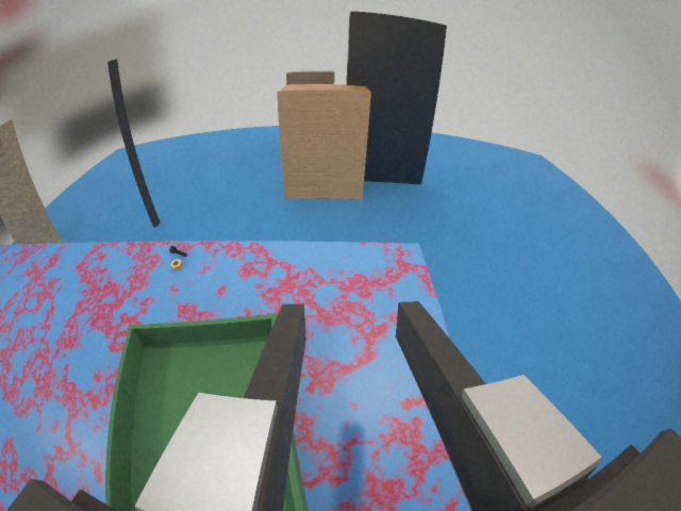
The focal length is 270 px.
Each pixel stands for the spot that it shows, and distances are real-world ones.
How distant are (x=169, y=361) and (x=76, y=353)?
0.136 m

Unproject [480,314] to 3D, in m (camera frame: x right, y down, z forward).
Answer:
(0.807, 0.340, 1.370)

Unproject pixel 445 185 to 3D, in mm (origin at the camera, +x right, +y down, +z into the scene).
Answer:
(1084, -721, 2555)

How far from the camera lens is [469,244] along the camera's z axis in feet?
6.057

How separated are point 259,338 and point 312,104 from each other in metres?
1.862

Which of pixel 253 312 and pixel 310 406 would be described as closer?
pixel 310 406

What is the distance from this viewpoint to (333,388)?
0.189 m

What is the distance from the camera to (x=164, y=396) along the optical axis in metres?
0.163

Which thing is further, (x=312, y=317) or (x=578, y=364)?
(x=578, y=364)

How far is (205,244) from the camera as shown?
309 millimetres

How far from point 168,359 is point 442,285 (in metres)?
1.550

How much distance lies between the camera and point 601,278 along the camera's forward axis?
5.239 feet

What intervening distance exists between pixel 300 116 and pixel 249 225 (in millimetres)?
889

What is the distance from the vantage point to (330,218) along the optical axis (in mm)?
2005

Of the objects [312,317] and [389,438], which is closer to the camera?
[389,438]

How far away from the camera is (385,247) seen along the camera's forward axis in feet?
1.035

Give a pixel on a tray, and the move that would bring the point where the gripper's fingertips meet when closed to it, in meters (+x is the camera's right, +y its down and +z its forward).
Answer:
[168,391], offset (-0.146, 0.079, 0.040)

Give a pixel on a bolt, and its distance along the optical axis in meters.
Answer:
(177, 251), 0.287 meters

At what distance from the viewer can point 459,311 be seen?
1389 millimetres
